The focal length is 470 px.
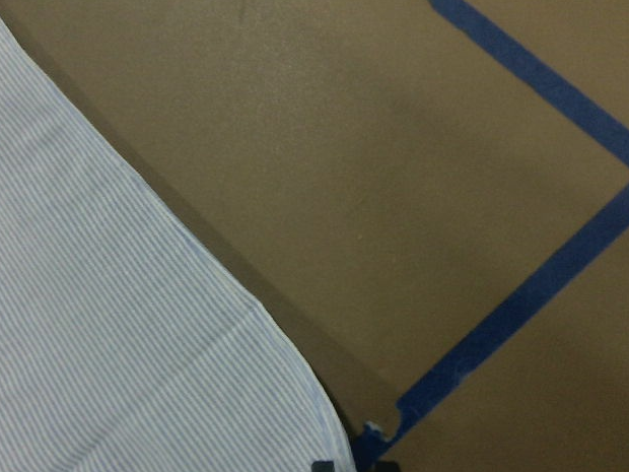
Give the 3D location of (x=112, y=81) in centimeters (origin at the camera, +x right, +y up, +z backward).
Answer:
(-9.2, 7.0, -21.4)

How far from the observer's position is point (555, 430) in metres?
0.150

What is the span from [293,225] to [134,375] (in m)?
0.087

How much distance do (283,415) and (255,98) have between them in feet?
0.412

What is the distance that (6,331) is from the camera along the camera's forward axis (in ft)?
0.658

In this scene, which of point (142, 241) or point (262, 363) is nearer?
point (262, 363)

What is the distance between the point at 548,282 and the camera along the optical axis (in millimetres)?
158

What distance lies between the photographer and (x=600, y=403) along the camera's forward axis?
148 mm

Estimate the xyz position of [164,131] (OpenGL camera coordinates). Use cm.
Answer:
(-6.5, 4.5, -20.3)

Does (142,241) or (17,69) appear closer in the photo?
(142,241)

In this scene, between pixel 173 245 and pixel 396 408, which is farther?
pixel 173 245

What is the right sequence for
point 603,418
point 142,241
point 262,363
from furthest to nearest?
point 142,241
point 262,363
point 603,418

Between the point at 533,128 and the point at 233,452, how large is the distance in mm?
159

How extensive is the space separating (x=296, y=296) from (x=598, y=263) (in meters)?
0.104

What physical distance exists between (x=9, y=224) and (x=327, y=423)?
16.5cm

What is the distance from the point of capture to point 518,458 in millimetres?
151

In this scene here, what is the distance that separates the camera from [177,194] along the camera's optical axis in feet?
0.644

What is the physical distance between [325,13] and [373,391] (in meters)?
0.151

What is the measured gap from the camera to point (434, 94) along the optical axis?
7.01 inches

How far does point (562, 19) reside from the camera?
6.76 inches

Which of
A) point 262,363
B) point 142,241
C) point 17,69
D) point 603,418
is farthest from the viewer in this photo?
point 17,69

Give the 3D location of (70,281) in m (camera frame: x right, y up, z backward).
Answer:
(-0.103, -0.019, -0.199)

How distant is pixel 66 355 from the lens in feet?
0.635
